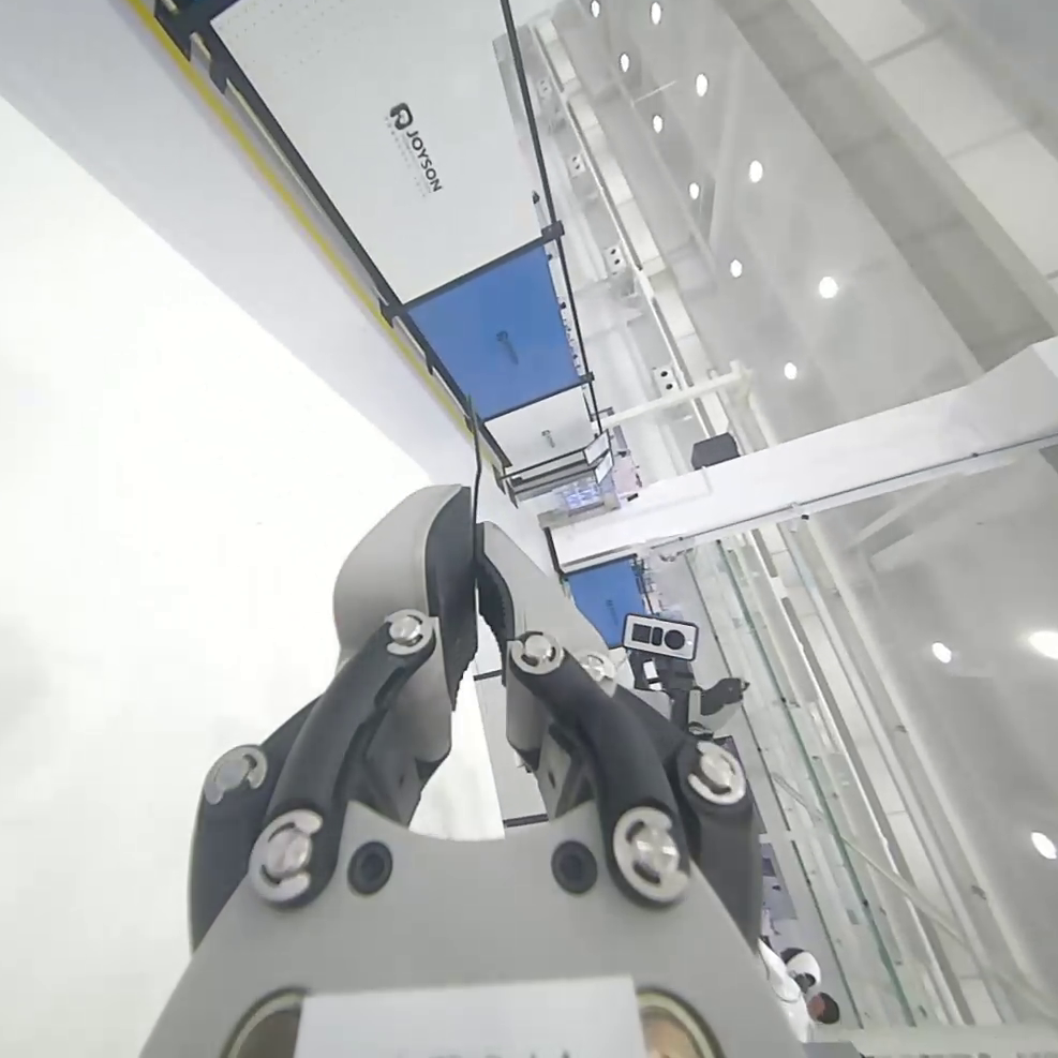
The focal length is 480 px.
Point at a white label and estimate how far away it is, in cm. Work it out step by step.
Position in the image: (553, 1016)
Endpoints: (301, 1017), (638, 1017)
Size in the image = 638 − 301 = 337 px
True size ≈ 3.7 cm
Depth = focal length × true size / size in the image = 480 × 3.7 / 337 = 5.3 cm
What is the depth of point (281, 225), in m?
1.826
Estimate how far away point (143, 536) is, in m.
0.293
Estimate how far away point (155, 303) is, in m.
0.356
